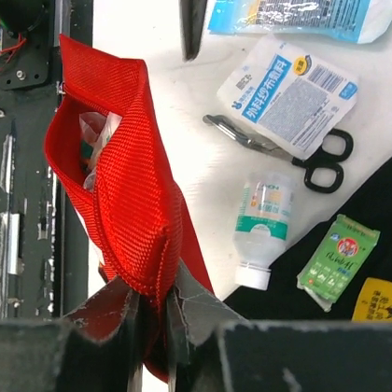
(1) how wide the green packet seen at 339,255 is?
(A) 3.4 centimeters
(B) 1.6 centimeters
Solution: A
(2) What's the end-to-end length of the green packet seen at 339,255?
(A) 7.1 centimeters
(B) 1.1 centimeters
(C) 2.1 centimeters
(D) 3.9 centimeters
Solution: A
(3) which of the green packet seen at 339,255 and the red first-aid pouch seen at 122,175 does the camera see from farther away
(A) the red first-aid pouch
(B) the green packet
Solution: B
